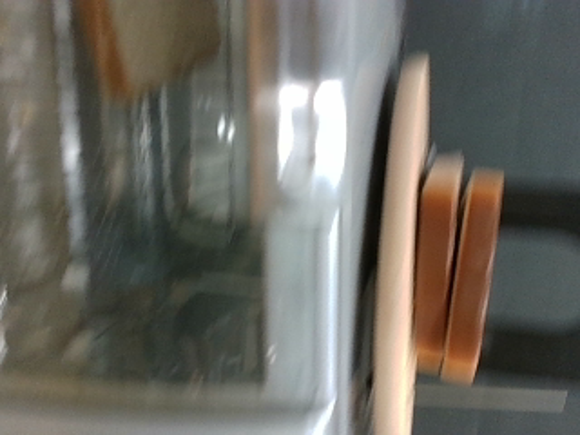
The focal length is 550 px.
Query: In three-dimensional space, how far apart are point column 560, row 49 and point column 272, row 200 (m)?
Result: 0.380 metres
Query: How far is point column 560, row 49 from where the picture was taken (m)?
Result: 0.454 metres
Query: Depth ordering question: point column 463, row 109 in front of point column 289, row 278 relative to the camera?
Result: no
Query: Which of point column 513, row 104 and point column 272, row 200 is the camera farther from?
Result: point column 513, row 104
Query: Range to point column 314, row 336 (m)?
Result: 0.183 metres
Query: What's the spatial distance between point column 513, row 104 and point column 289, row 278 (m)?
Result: 0.359 metres
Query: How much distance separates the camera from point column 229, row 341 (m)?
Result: 0.189 metres
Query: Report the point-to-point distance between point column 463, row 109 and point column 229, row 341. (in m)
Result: 0.356 metres
